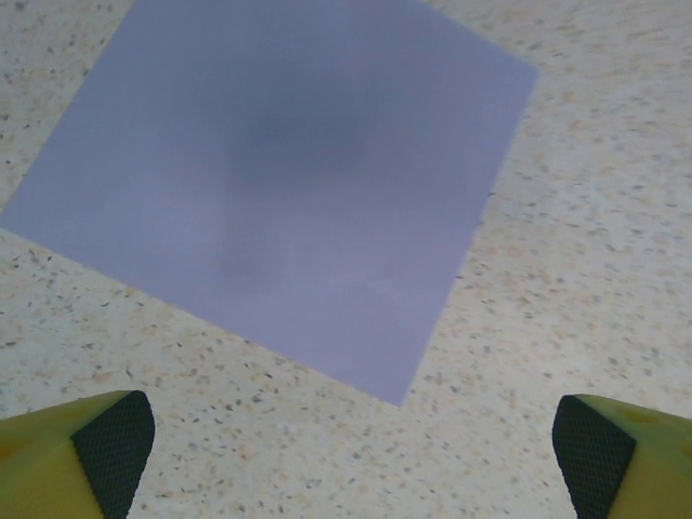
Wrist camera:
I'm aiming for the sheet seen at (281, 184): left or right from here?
Left
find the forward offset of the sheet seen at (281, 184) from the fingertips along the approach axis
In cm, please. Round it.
13 centimetres
